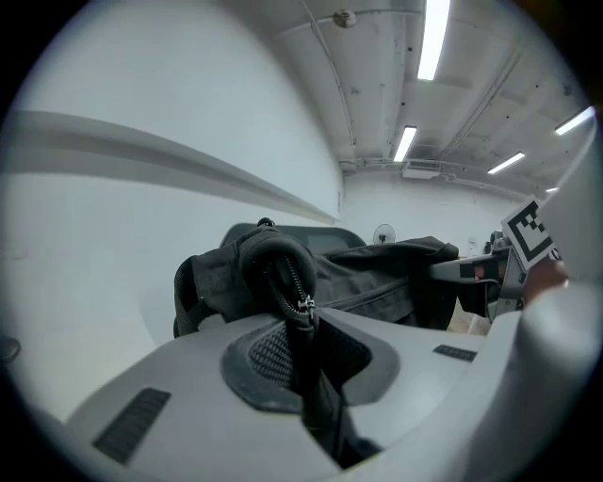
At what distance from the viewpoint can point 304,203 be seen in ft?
5.739

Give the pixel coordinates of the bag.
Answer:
[377,279]

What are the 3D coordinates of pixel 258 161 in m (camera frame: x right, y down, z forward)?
(-0.298, -0.531, 0.884)

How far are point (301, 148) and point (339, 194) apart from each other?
7.486 feet

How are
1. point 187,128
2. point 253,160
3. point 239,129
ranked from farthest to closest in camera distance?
point 253,160 → point 239,129 → point 187,128

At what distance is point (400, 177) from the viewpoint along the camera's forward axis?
11.120 ft

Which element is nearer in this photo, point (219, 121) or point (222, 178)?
point (219, 121)

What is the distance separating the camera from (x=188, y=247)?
0.624m

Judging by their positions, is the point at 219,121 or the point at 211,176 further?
the point at 211,176

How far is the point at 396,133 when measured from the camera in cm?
220.1

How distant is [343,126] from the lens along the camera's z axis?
6.900 feet

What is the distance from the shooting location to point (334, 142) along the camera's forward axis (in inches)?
102.31

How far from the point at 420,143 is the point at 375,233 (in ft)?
8.392

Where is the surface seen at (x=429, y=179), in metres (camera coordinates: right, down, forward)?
(3.604, -1.685, 3.058)

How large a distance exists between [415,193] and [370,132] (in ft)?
7.228

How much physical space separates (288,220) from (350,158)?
2755 mm

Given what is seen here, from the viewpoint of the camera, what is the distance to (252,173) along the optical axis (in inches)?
33.04

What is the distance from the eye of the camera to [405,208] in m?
3.420
